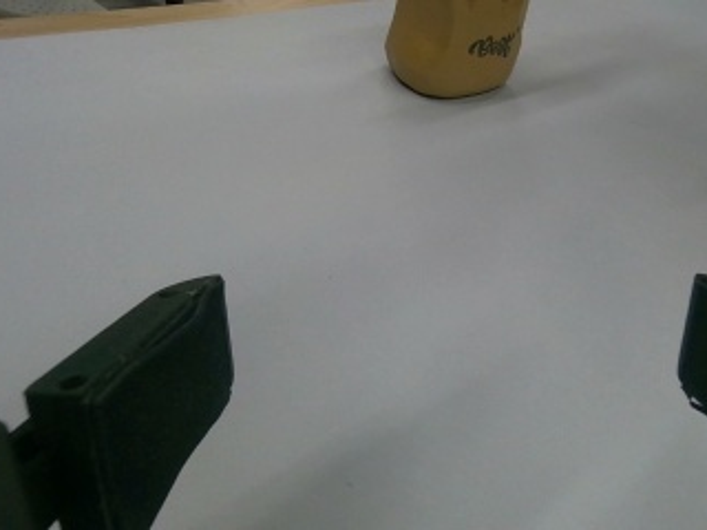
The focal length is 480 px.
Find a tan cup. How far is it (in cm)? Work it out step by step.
Pixel: (454, 38)
Opposite edges: (387, 48), (518, 48)
Apparent size = 518 - 387 = 131 px
Actual size: about 8.0 cm
Depth = focal length * actual size / apparent size = 480 * 8.0 / 131 = 29.3 cm
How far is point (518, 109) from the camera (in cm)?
30.3
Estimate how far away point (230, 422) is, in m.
0.139
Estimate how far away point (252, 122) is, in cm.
25.6
